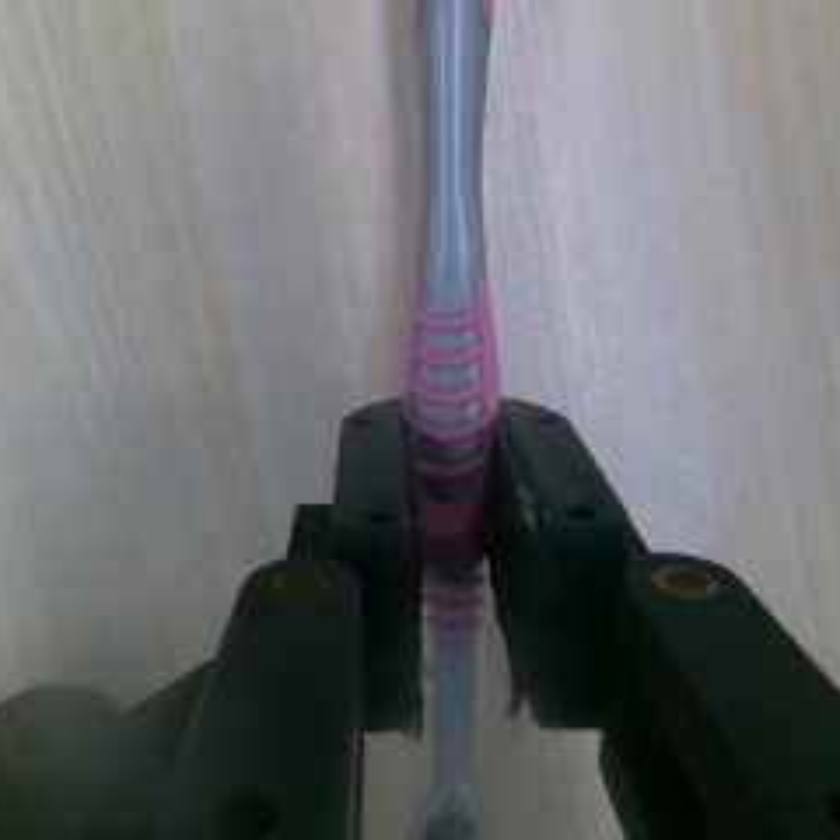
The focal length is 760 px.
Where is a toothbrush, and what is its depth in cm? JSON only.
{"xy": [453, 355], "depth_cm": 9.1}
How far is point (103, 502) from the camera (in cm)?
12.3
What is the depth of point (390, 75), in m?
0.114
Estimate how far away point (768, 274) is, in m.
0.118
